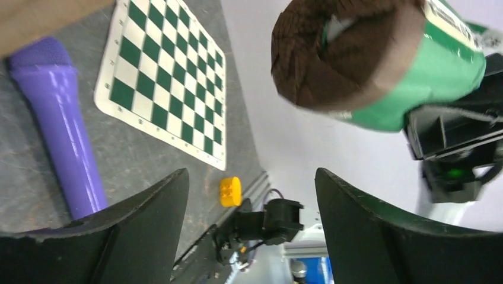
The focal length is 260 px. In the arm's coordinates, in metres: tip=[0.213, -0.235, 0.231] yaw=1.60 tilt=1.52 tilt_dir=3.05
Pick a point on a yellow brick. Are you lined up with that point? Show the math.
Yellow brick: pixel (230, 191)
Going straight down, the gripper lands at: (21, 219)
Offset right in the picture: about 0.332 m
Offset up in the picture: about 0.141 m
Picture right, in the arm's axes = (cos(yaw), sin(yaw)) = (cos(1.60), sin(1.60)) = (-0.029, 1.000)
Picture up, in the arm's axes = (-sin(yaw), cos(yaw)) = (-1.000, -0.029)
Move = offset right * picture right + offset up * picture up = 0.332 * (-0.029, 1.000) + 0.141 * (-1.000, -0.029) = (-0.151, 0.328) m
New position = tip + move = (0.213, -0.235) + (-0.151, 0.328) = (0.062, 0.093) m
Length of the move = sqrt((-0.151)^2 + 0.328^2) = 0.361 m
Lined up (within 0.02 m)? 0.361 >= 0.02, so no
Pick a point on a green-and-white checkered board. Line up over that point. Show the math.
Green-and-white checkered board: pixel (171, 77)
Going straight down, the gripper lands at: (21, 219)
Offset right in the picture: about 0.118 m
Offset up in the picture: about 0.288 m
Picture right, in the arm's axes = (cos(yaw), sin(yaw)) = (cos(1.60), sin(1.60)) = (-0.029, 1.000)
Picture up, in the arm's axes = (-sin(yaw), cos(yaw)) = (-1.000, -0.029)
Move = offset right * picture right + offset up * picture up = 0.118 * (-0.029, 1.000) + 0.288 * (-1.000, -0.029) = (-0.291, 0.110) m
New position = tip + move = (0.213, -0.235) + (-0.291, 0.110) = (-0.078, -0.125) m
Length of the move = sqrt((-0.291)^2 + 0.110^2) = 0.311 m
Lined up already (within 0.02 m)? 0.311 >= 0.02, so no
